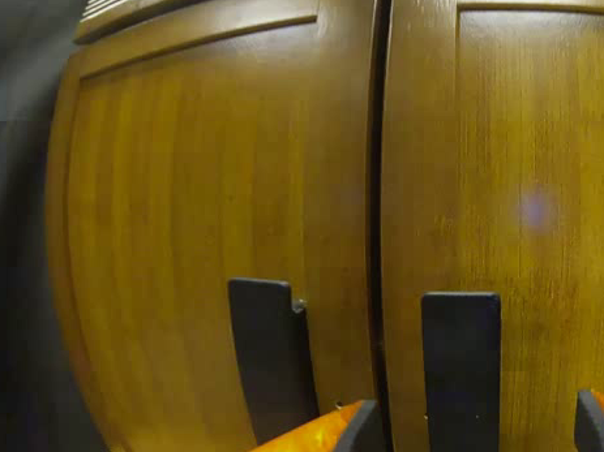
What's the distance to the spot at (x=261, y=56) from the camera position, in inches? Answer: Somewhere near 8.5 in.
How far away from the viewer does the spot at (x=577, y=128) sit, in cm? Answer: It's about 14.7 cm away.
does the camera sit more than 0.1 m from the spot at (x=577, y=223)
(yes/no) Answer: Yes
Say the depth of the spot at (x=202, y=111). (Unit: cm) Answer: Around 23.2 cm.
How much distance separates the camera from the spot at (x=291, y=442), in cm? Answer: I'd say 12.0 cm.
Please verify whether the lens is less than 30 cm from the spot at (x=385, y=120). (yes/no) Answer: Yes
